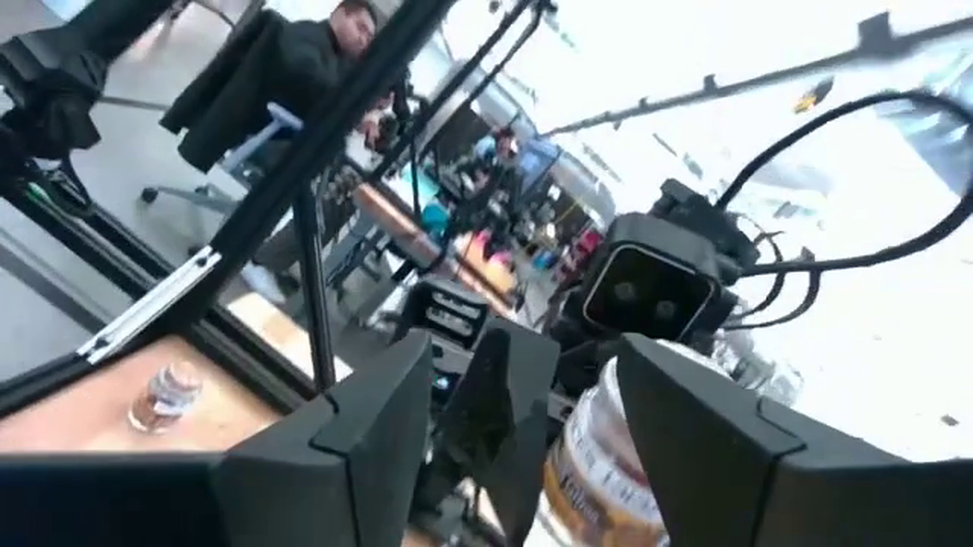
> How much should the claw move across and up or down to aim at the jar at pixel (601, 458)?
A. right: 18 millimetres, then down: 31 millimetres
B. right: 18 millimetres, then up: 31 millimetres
A
